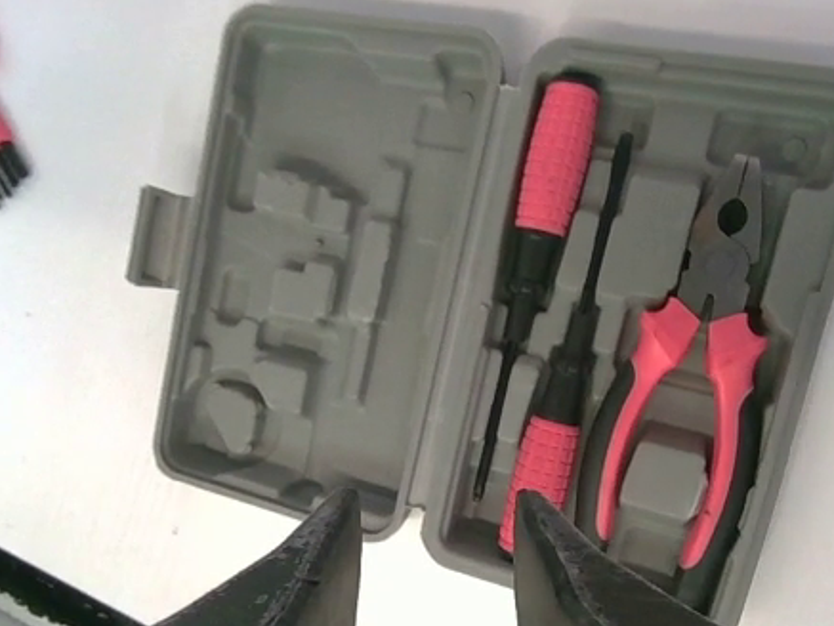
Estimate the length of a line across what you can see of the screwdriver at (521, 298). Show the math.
Real span: about 16.2 cm
Endpoints: (473, 494), (578, 72)
Span in the image = sqrt((578 - 473)^2 + (494 - 72)^2) = 435 px
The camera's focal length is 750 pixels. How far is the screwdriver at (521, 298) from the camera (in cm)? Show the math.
Distance = focal length * real span / span in the image = 750 * 16.2 / 435 = 27.9 cm
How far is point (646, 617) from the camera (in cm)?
8.5
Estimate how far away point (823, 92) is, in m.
0.245
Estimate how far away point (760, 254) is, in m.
0.257
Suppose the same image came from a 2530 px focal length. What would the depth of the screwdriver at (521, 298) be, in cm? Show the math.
Distance = focal length * real span / span in the image = 2530 * 16.2 / 435 = 94.2 cm
